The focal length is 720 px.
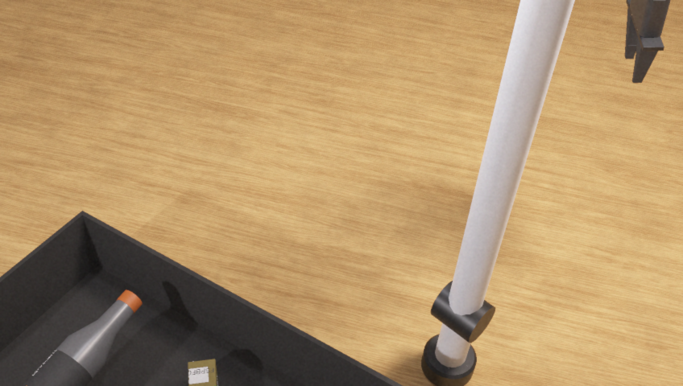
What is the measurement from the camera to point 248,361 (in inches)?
40.44

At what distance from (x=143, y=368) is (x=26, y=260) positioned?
22.0 centimetres

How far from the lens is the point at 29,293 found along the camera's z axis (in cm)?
102.1

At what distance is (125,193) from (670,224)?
961mm

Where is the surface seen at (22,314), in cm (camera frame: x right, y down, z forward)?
(-45.6, 17.5, 102.7)

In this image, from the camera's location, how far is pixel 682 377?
1048mm

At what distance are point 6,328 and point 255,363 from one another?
0.353 meters

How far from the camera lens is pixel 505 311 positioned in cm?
111.7

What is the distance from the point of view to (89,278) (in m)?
1.117

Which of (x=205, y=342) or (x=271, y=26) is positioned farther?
(x=271, y=26)

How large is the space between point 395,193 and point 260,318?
42.6 cm

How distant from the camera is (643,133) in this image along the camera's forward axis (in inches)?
57.08

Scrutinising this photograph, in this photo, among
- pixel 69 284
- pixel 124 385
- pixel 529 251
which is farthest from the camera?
pixel 529 251

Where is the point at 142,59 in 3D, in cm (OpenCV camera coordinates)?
(-42.8, -28.8, 154.3)

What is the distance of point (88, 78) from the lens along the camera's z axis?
1.485m

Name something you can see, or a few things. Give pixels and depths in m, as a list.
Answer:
- bottle (85, 347): 0.910 m

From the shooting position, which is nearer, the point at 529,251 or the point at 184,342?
the point at 184,342

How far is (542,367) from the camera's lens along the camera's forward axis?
104.8 centimetres
